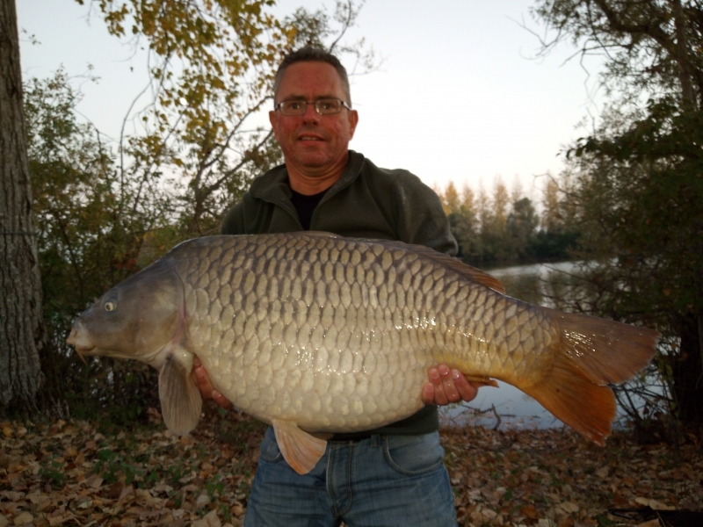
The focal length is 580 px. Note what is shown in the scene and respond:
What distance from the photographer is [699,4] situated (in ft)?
19.6

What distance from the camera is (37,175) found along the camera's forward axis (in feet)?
16.0

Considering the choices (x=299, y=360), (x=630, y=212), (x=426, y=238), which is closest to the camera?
(x=299, y=360)

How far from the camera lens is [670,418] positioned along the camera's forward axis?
5.15 m

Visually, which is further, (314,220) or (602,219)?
(602,219)

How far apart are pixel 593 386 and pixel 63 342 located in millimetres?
4446

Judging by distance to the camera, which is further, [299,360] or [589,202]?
[589,202]

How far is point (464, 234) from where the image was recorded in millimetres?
27906

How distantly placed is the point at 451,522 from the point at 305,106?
1.20 meters

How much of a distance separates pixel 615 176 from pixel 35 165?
584 cm

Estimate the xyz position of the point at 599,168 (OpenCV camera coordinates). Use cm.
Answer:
(280, -108, 659)

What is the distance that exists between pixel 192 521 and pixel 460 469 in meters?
2.57

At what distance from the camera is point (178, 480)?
11.3 feet

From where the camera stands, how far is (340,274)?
1425 mm

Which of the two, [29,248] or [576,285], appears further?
[576,285]

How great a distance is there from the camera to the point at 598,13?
713 centimetres

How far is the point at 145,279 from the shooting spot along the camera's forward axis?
59.7 inches

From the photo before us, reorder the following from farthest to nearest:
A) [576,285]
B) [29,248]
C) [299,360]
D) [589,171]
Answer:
[589,171] → [576,285] → [29,248] → [299,360]

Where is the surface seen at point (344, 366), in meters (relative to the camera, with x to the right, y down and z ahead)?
(-0.02, 0.24, 1.37)

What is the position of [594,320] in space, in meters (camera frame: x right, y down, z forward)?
(0.58, 0.14, 1.39)

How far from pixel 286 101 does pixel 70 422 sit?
341cm

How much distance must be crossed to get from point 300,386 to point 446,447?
447 cm

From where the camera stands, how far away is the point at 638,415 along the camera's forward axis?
5332 mm
